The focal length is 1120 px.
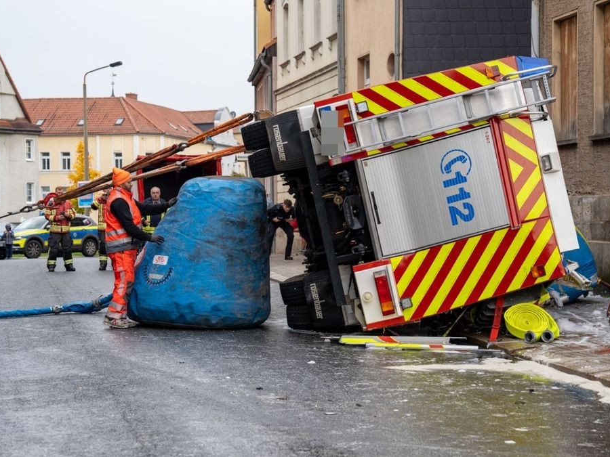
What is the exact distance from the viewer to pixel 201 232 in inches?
442

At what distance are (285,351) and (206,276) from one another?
1.75 metres

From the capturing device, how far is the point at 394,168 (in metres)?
10.0

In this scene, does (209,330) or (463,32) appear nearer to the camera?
(209,330)

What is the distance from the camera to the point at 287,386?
774cm

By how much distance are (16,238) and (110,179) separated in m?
26.2

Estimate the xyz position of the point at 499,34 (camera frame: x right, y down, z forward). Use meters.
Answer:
(3.70, -3.70, 21.28)

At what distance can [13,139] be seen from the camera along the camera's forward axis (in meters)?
79.0

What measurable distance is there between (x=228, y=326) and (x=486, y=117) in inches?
134

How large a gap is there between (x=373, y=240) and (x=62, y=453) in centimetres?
499

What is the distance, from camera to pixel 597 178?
14742 millimetres

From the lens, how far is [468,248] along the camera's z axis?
33.1ft

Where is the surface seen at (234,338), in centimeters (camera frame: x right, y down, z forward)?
(-68, 105, 1070)

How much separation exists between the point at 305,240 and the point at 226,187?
0.98 meters

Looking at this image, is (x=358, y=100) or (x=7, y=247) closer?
(x=358, y=100)

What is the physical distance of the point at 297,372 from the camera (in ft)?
27.7

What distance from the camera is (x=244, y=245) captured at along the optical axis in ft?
37.2

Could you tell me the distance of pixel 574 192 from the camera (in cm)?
1554

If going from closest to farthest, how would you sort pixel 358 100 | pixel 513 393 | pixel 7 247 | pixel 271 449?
pixel 271 449, pixel 513 393, pixel 358 100, pixel 7 247

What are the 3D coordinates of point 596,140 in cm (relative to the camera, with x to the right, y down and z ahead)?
(385, -116, 1472)

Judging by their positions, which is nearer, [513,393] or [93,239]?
[513,393]

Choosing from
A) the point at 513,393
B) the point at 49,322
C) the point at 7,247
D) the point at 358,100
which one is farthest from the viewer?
the point at 7,247

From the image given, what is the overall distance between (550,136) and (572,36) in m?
6.05
